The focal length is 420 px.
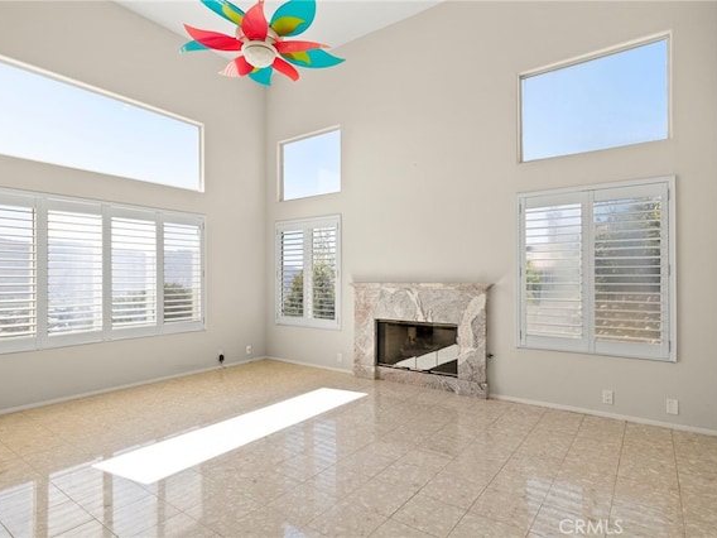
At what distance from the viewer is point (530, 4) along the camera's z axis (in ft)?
14.7

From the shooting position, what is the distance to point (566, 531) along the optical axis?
2234 millimetres

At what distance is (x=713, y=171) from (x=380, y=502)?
3.79 m

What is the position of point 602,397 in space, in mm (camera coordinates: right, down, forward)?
(2322, 1219, 4047)

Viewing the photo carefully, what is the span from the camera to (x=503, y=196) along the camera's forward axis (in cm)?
462

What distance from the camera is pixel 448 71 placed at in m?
5.02

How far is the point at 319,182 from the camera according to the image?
6207 mm

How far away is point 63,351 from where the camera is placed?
174 inches

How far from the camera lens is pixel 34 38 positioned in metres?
4.21

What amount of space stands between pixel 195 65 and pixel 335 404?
193 inches

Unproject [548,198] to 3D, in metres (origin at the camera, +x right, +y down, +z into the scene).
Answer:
(1.94, -0.72, 4.34)

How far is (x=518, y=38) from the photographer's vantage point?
4.57 metres

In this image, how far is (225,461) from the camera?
3.00 metres

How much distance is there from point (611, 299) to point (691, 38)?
2.37 meters

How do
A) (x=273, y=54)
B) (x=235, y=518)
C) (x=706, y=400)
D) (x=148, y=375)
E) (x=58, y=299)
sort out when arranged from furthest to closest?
(x=148, y=375), (x=58, y=299), (x=706, y=400), (x=273, y=54), (x=235, y=518)

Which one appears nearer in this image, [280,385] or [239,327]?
[280,385]

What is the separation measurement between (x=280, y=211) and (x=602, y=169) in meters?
4.34

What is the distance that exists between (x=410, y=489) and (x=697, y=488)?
1.81 metres

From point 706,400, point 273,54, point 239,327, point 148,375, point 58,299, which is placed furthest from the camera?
point 239,327

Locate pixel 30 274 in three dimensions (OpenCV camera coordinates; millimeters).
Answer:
(-3313, 56, 4118)

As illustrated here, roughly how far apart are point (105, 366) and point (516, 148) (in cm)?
526

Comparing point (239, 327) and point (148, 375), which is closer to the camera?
point (148, 375)

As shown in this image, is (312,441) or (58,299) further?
(58,299)
